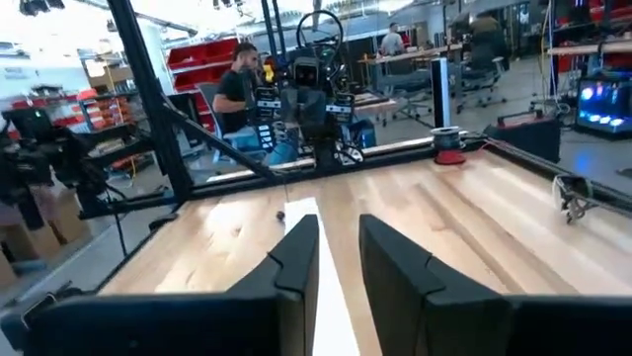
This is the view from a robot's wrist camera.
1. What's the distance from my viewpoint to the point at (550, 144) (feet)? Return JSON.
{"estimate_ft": 8.6}
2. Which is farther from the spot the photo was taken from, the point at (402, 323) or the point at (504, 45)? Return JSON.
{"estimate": "point at (504, 45)"}
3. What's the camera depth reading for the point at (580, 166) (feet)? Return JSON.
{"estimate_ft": 7.9}
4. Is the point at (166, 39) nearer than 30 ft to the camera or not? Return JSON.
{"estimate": true}
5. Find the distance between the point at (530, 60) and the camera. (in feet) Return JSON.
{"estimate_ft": 13.1}
